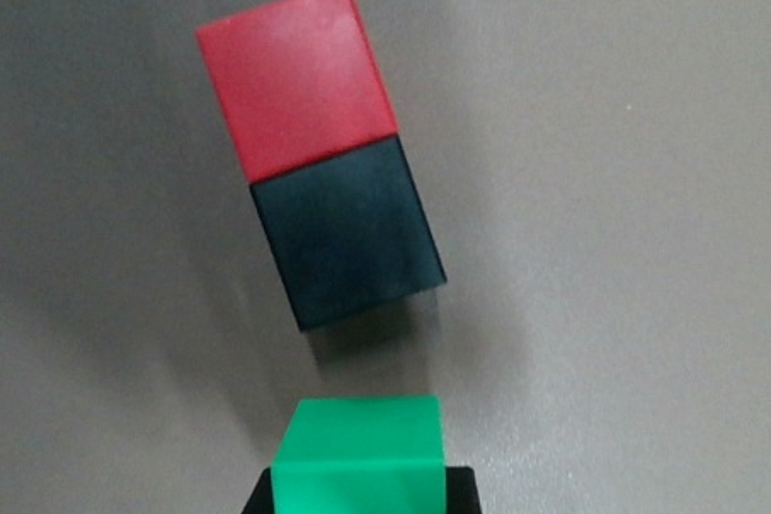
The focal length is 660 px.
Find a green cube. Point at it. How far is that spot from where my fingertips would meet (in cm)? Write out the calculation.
Where the fingertips would meet: pixel (367, 501), depth ≈ 16.4 cm
Green cube: pixel (359, 463), depth ≈ 13.2 cm
Ahead = object depth - fingertip depth = 13.2 - 16.4 = -3.2 cm
Right of the fingertips ≈ 0.1 cm
Down from the fingertips ≈ -1.9 cm
Distance = √(ahead² + right² + down²) = √((-3.2)² + 0.1² + (-1.9)²) = 3.7 cm
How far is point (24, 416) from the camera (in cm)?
17.9
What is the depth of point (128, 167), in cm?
17.6
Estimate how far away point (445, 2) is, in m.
0.178
